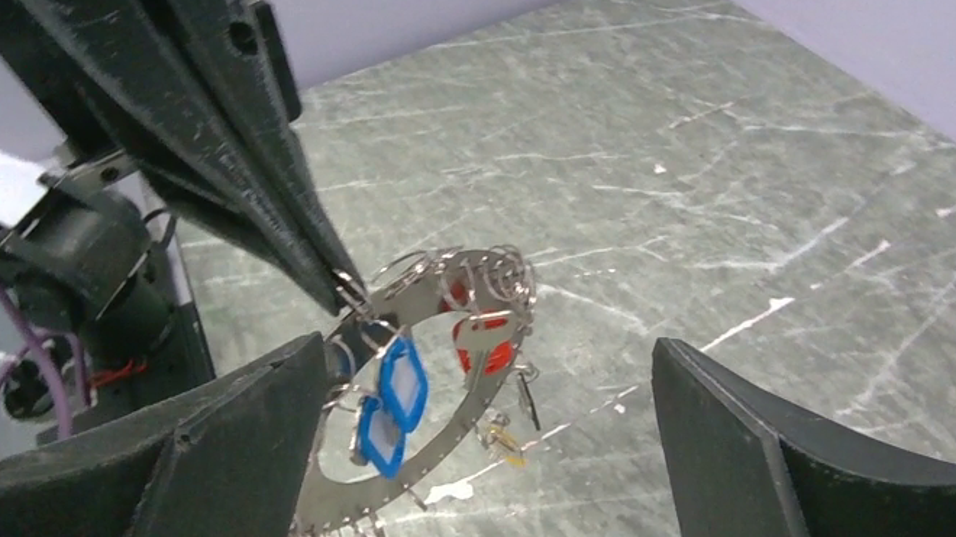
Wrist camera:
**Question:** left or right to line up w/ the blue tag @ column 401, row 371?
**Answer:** Pretty sure it's left.

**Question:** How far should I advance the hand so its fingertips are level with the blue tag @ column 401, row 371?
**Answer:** 24mm ahead.

